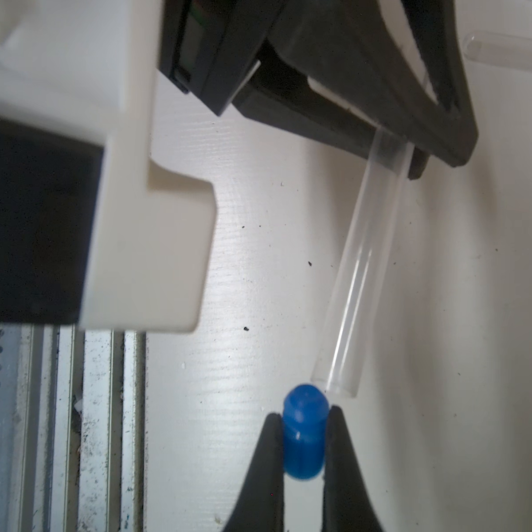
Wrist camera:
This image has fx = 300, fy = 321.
Please find the distance between the stopper and the gripper's fingertips.
0.011 m
